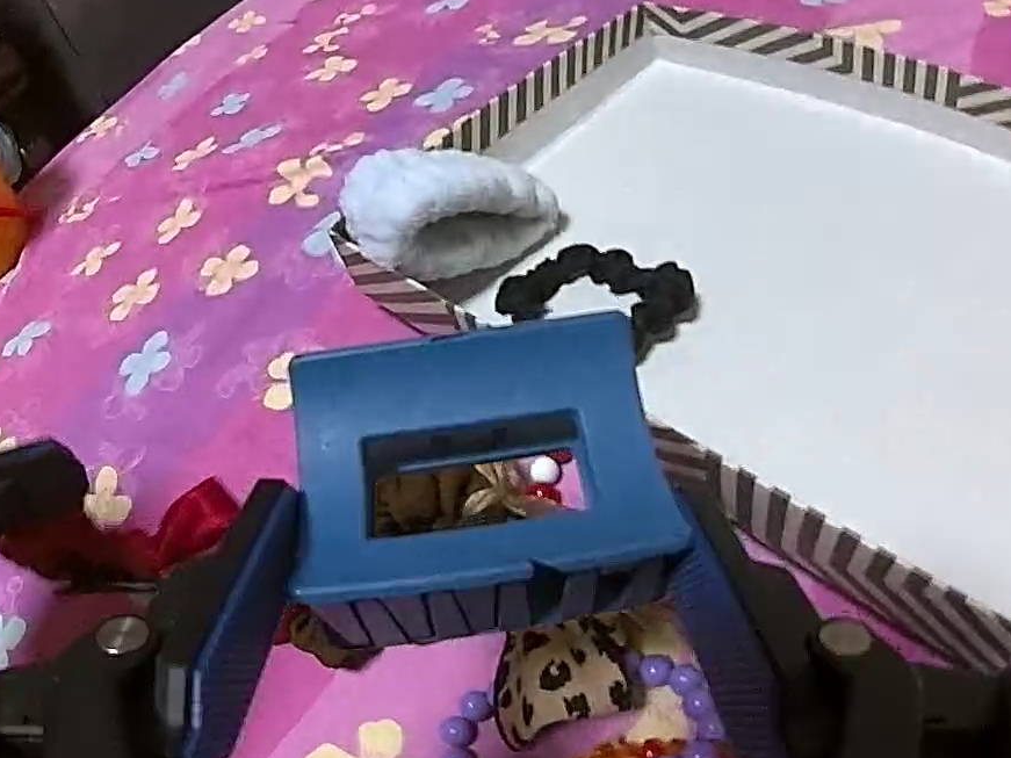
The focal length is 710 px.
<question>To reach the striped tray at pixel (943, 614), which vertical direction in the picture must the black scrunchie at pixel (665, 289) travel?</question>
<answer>down</answer>
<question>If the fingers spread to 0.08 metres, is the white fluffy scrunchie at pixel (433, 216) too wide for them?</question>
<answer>no</answer>
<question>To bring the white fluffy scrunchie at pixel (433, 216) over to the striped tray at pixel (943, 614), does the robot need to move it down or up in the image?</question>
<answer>down</answer>
